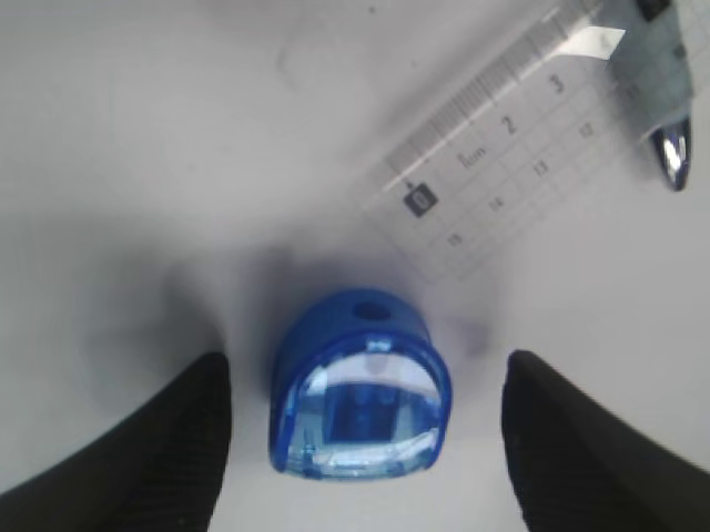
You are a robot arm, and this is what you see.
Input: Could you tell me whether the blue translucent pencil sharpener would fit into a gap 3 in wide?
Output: Yes.
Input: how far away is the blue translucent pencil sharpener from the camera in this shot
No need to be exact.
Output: Approx. 4 in.
